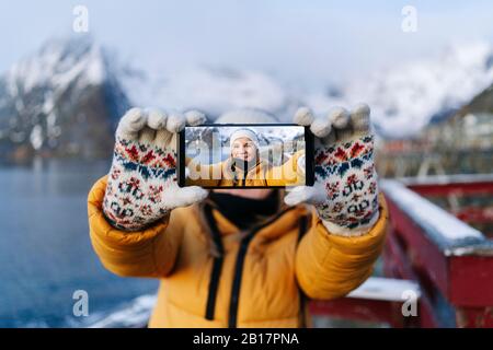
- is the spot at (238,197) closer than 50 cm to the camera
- no
